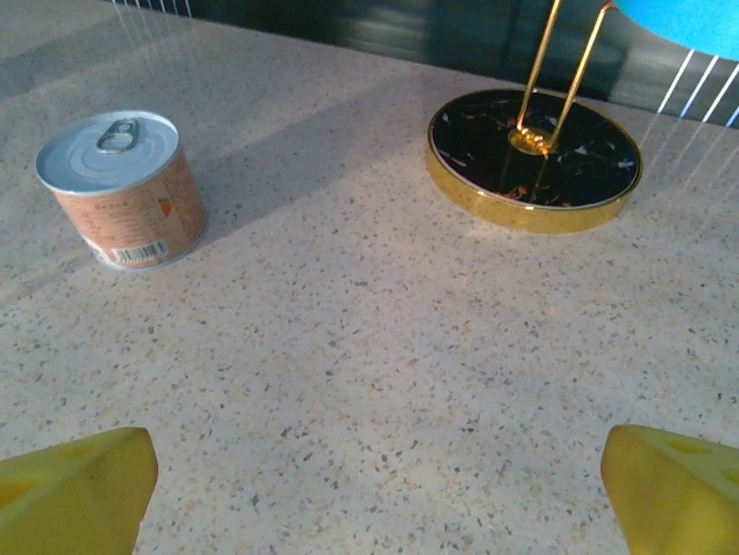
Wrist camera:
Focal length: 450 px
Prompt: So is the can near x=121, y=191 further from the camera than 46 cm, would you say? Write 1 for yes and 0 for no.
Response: 0

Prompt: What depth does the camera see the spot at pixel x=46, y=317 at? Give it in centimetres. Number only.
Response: 25.1

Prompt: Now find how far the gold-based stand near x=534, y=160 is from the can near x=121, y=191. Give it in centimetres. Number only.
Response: 26.2

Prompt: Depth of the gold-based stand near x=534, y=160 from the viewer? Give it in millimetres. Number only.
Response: 319

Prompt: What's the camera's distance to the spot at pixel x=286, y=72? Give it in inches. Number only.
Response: 17.1

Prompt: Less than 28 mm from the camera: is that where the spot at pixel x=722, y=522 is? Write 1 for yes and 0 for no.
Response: 0

